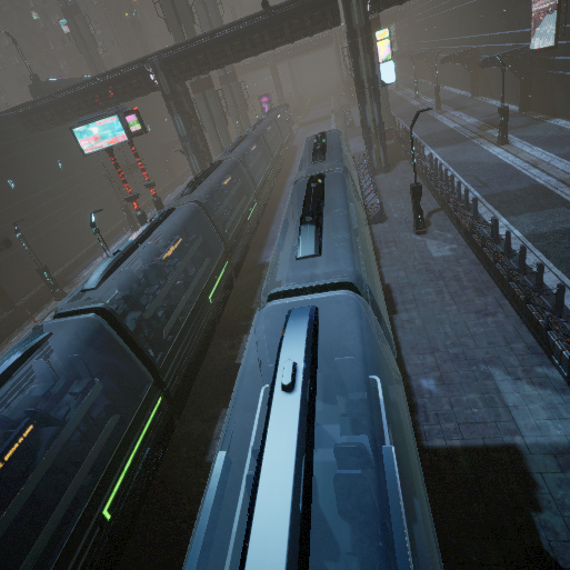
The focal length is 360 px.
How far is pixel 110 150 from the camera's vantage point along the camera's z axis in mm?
18721

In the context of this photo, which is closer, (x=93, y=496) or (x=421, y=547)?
(x=421, y=547)

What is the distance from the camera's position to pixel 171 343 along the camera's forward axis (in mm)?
11774

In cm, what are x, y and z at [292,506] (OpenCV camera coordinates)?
(6, 211, 354)

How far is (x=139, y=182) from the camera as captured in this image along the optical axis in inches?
1633

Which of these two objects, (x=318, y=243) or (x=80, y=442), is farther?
(x=80, y=442)

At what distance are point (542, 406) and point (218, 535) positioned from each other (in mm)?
8848

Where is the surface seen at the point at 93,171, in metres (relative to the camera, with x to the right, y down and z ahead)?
(-19.14, -11.36, 33.86)

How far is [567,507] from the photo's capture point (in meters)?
7.51

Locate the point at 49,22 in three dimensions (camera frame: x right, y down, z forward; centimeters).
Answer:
(-4033, -4487, 5612)

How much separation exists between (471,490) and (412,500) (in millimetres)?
2865

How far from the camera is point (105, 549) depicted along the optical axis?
8088 mm

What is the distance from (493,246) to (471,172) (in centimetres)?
991

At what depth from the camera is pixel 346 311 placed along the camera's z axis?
7.15m

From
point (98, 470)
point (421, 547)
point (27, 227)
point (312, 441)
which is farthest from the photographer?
point (27, 227)

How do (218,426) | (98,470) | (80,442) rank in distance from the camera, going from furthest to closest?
(218,426), (80,442), (98,470)

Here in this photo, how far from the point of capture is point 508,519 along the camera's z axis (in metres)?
7.57

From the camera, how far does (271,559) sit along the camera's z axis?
10.5 ft

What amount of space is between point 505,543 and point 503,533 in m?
0.17

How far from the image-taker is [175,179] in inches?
1893

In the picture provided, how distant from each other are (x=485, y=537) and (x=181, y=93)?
30609 mm

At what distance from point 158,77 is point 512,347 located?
86.8ft
